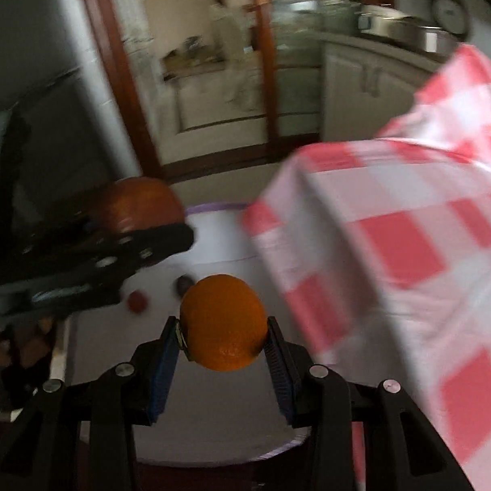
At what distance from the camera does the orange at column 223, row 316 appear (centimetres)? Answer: Maybe 10.2 centimetres.
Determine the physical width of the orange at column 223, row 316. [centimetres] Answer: My estimate is 3.8 centimetres.
